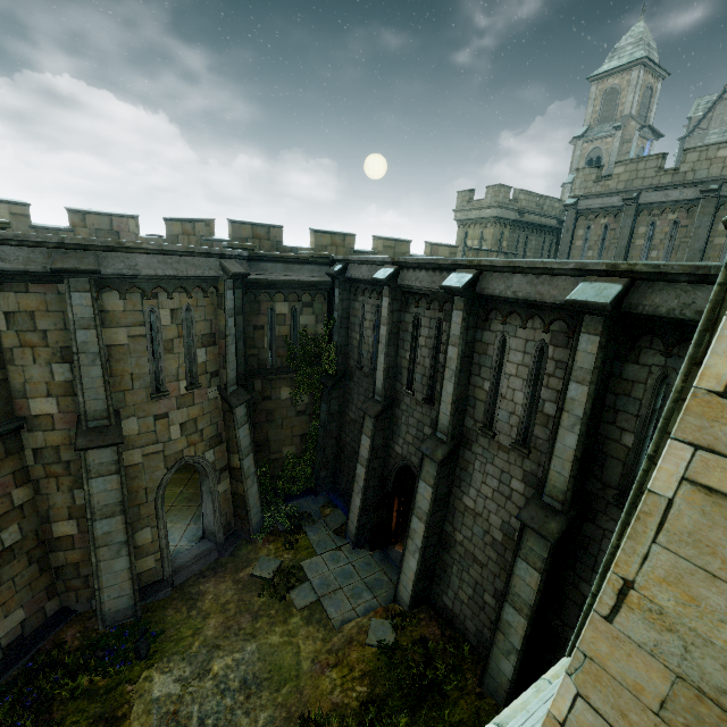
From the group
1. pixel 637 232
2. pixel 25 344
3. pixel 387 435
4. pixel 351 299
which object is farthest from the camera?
pixel 637 232

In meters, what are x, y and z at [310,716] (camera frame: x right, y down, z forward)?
(-1.19, 7.97, 8.21)

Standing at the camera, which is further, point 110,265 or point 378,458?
point 378,458

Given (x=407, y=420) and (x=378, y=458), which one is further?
(x=378, y=458)

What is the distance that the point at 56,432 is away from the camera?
9.46 m

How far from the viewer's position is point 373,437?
12.5m

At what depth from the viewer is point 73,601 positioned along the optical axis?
10.4 metres

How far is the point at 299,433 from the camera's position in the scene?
15.8 metres

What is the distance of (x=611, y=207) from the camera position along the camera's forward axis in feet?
65.7

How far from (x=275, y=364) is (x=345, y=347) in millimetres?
2944

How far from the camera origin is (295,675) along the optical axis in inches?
364

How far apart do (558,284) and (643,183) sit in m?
17.3

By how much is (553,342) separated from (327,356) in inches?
375

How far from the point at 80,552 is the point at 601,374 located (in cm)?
1373

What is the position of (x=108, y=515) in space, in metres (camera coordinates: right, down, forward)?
(-6.86, 4.08, 9.78)

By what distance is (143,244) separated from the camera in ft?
29.9

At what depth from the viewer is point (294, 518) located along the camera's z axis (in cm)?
1469

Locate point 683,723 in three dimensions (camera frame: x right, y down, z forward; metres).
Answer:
(2.03, 2.28, 2.31)

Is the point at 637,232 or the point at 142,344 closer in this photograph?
the point at 142,344

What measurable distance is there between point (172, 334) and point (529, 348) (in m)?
9.55

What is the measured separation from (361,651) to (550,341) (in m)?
9.23

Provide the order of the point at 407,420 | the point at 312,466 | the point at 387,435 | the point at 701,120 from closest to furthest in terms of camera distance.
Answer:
the point at 407,420, the point at 387,435, the point at 312,466, the point at 701,120

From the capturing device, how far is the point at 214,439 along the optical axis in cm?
1241
